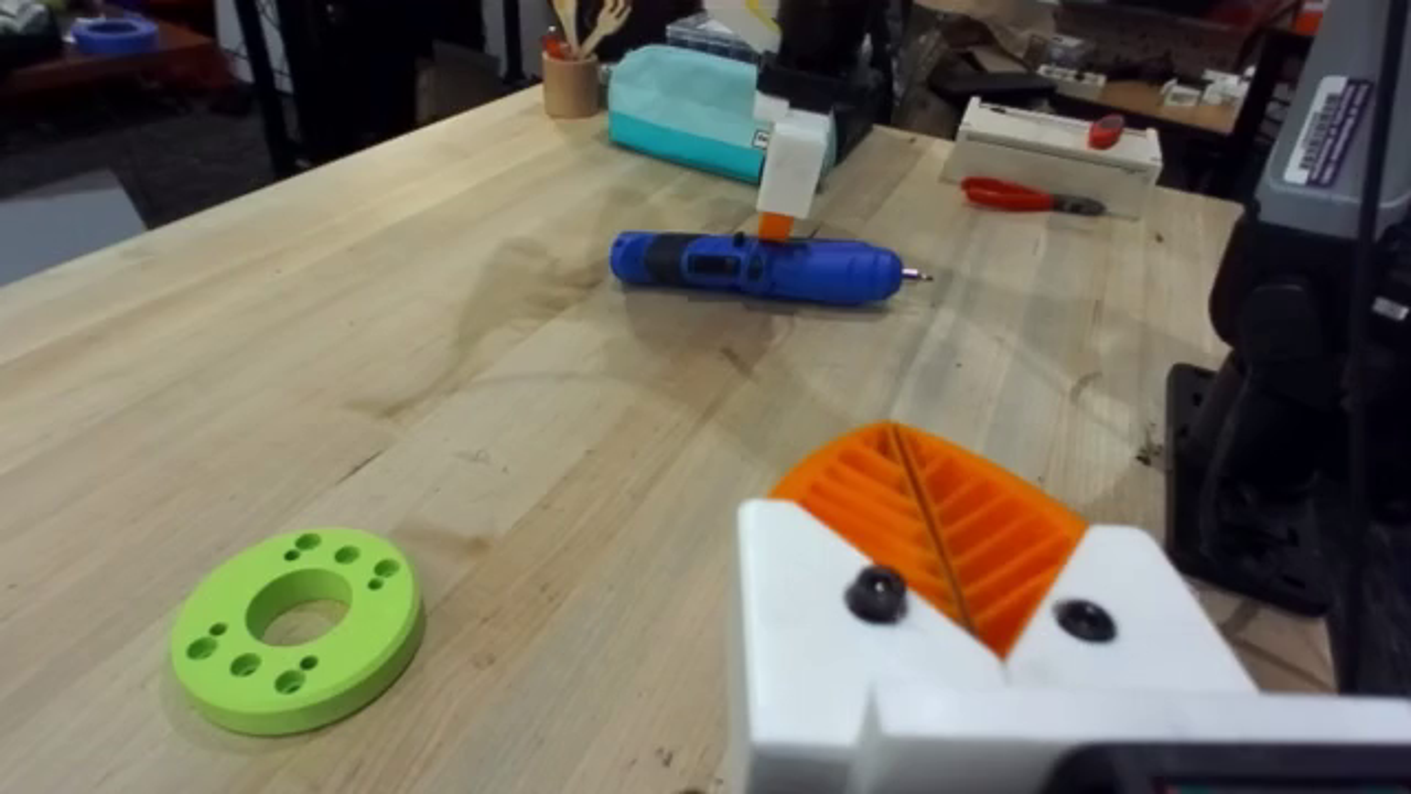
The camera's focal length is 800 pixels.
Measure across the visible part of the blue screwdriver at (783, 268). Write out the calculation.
Physical span ≈ 23.6 cm
Edge pixels: (611, 258), (930, 277)
Apparent span = √((930 - 611)² + (277 - 258)²) = 320 px
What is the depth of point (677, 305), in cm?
53.9
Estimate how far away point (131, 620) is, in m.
0.32
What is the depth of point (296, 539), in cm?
33.5
